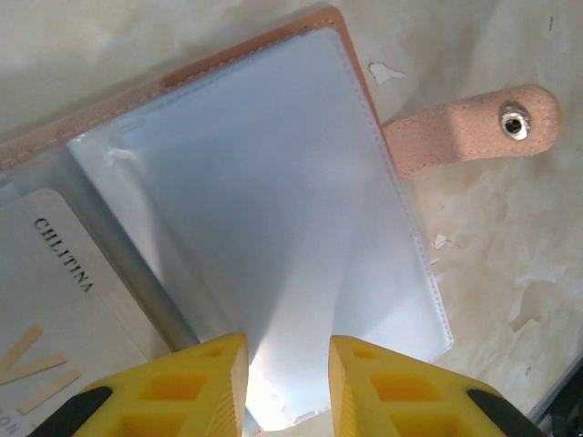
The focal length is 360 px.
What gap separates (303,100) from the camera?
98mm

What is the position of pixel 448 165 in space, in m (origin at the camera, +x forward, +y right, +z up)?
(0.145, 0.066, 0.023)

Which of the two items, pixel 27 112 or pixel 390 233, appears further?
pixel 390 233

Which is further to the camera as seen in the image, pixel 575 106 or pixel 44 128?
pixel 575 106

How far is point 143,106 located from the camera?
0.078 m

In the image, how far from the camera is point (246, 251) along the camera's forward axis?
94 mm

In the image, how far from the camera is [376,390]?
69 mm

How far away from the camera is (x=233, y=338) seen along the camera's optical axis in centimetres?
8.6

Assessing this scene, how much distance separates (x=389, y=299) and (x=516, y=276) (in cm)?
10.8

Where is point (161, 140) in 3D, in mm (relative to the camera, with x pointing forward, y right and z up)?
(79, -27, 18)

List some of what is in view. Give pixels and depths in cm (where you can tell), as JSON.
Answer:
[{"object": "clear pocket page", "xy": [273, 228]}, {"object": "pale card", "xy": [55, 300], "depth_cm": 7.4}, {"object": "strap", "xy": [474, 127]}]

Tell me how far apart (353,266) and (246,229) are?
0.037 metres

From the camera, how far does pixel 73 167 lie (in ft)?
0.249

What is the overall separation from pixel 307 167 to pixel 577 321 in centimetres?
24.5

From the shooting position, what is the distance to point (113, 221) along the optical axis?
7.8 cm

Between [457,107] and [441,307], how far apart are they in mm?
71

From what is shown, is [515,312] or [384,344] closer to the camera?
[384,344]

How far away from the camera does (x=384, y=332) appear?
0.120m
